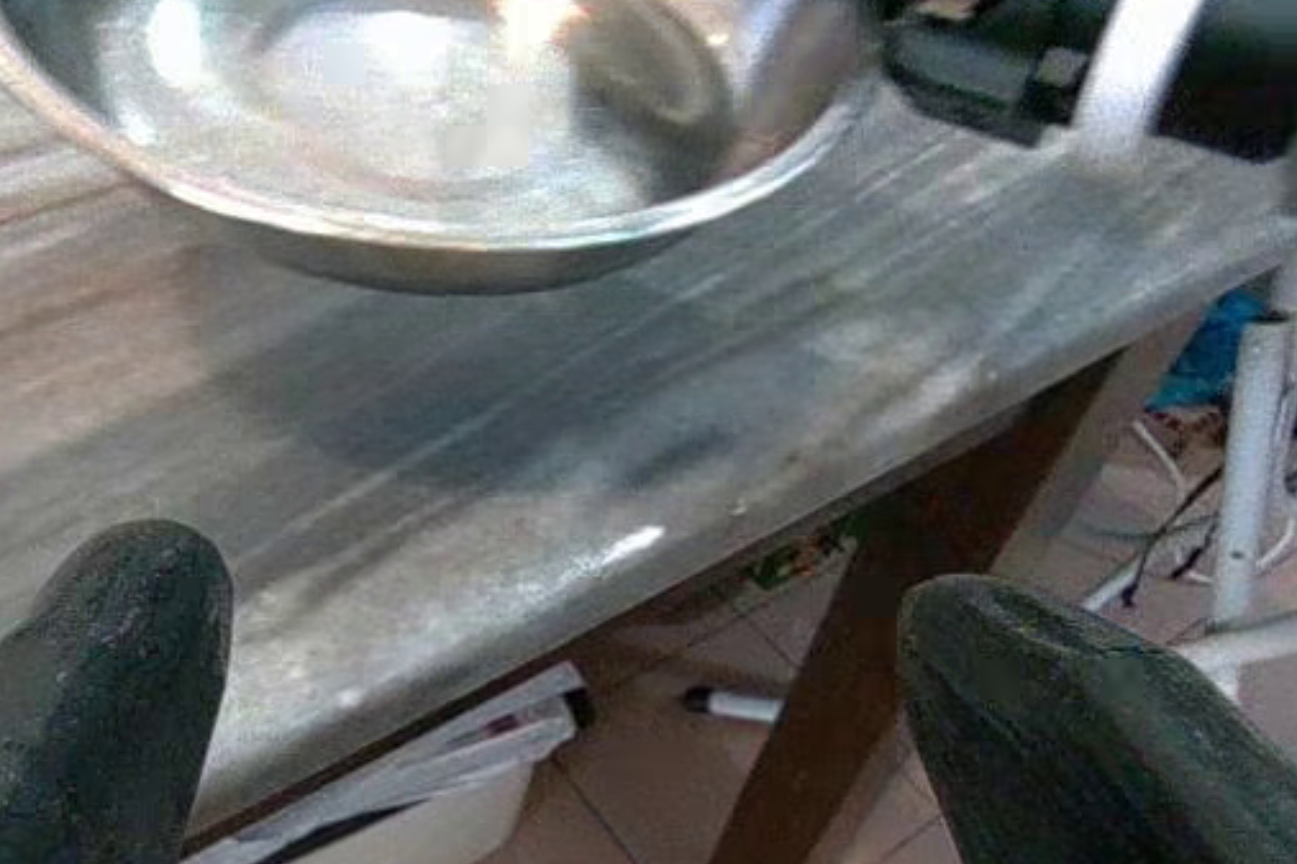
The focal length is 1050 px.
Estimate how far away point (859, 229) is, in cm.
27.5
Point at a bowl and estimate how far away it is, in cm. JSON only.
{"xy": [437, 75], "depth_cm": 23.1}
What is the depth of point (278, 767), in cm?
17.0
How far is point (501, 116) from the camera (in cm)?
22.8
